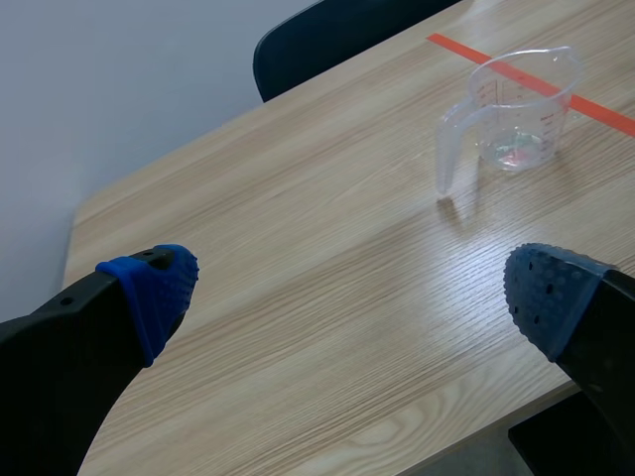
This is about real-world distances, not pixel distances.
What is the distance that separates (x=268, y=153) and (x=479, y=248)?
336mm

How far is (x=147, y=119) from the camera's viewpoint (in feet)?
2.323

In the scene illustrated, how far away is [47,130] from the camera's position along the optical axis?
601mm

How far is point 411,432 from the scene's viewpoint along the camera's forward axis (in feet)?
0.895

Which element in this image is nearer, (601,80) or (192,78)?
(601,80)

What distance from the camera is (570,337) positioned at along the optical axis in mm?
87

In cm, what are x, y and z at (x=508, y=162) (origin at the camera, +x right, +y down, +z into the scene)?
(18.7, -8.4, 38.6)

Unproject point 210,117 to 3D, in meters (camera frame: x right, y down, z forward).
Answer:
(-0.215, -0.251, 0.757)

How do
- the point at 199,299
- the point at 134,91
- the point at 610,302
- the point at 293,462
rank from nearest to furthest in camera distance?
the point at 610,302 → the point at 293,462 → the point at 199,299 → the point at 134,91

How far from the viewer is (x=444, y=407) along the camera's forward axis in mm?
276

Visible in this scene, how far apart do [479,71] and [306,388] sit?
340mm

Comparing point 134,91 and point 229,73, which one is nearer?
point 134,91

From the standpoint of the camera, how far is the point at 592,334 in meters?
0.081

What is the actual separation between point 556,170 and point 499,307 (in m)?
0.166

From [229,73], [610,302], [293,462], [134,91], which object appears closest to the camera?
[610,302]

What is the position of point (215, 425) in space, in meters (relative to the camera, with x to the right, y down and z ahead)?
(-0.088, 0.150, 0.323)

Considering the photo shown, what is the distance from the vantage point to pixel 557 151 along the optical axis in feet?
1.284

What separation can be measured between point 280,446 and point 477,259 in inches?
8.90

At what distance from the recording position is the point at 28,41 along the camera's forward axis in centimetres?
55.9

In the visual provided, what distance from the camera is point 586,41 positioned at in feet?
1.604

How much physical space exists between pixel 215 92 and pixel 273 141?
244 millimetres

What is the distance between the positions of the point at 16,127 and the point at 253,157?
0.349m

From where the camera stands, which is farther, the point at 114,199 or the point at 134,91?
the point at 134,91
